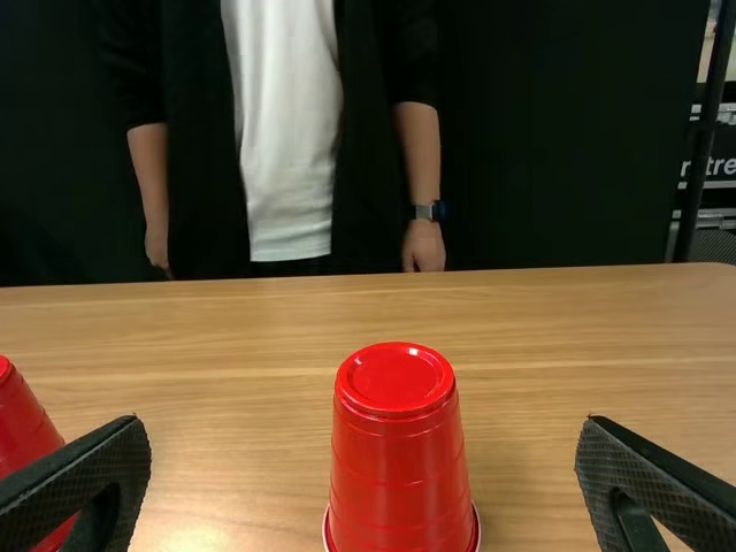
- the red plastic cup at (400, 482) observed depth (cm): 22
